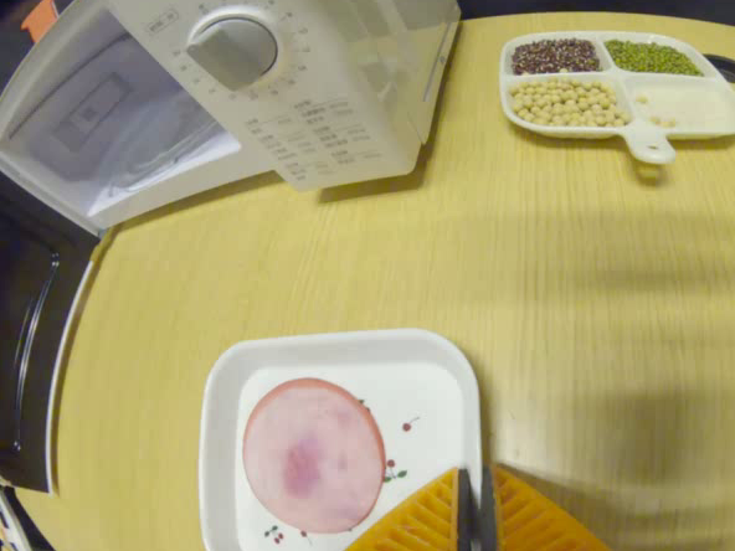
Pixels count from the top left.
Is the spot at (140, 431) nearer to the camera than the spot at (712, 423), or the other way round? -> spot at (712, 423)
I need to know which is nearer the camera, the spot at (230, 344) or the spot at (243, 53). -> spot at (243, 53)
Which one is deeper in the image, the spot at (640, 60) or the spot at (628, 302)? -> spot at (640, 60)
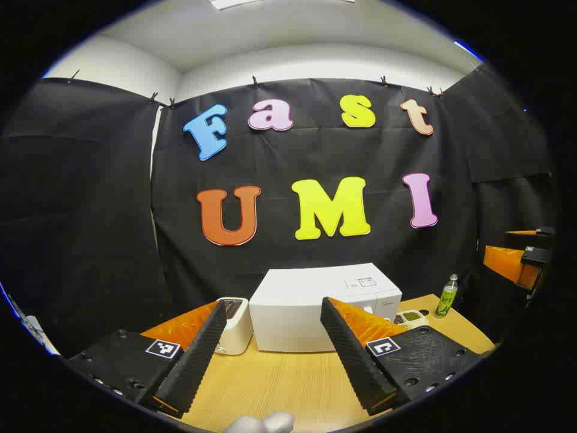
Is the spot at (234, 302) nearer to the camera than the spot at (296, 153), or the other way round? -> spot at (234, 302)
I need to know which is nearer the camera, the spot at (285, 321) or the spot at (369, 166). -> spot at (285, 321)
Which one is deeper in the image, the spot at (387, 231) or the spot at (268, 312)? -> spot at (387, 231)
